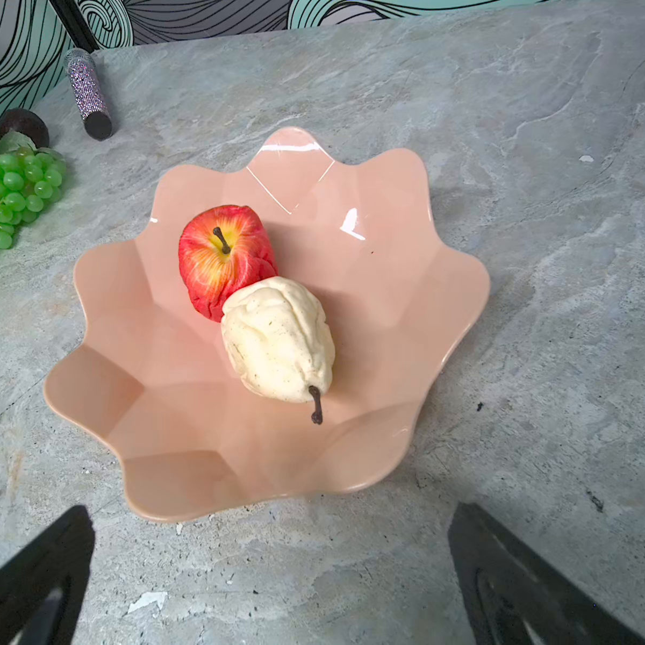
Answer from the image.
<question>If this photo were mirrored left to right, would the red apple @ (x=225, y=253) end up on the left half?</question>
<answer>no</answer>
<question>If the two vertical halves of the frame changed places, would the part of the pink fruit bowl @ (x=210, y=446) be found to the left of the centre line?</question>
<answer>no</answer>
